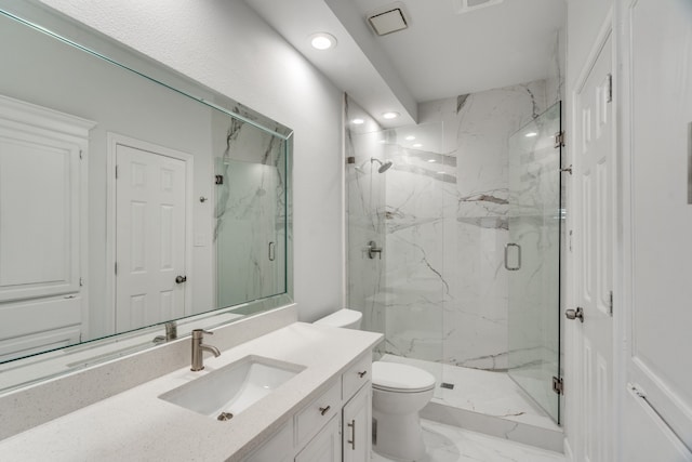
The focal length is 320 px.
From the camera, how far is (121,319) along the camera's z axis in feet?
3.38

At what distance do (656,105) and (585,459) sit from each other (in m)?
1.62

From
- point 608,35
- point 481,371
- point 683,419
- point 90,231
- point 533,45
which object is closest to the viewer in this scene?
point 683,419

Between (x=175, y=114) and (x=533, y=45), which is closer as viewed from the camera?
(x=175, y=114)

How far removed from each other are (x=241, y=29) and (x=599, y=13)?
4.91 feet

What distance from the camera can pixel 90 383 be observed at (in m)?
0.92

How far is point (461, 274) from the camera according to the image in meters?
3.04

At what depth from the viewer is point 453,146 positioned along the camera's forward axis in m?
3.10

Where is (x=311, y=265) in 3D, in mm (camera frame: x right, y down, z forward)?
(-226, 229, 2115)

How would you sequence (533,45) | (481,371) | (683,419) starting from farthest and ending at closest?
(481,371) → (533,45) → (683,419)

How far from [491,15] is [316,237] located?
5.74 ft

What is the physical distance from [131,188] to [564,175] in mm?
2187

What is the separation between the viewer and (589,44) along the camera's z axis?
136cm

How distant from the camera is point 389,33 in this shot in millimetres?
2070

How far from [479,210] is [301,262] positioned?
1.87 meters

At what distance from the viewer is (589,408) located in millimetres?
1426

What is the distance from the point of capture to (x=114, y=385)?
3.19 feet

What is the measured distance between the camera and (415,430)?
6.34 ft

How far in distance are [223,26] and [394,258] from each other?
203cm

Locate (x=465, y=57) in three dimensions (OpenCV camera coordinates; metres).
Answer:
(0.91, -1.32, 2.43)

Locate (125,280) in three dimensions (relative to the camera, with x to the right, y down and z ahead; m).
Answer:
(-0.72, 0.16, 1.04)

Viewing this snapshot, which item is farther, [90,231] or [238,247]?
[238,247]

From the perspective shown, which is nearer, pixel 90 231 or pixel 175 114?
pixel 90 231
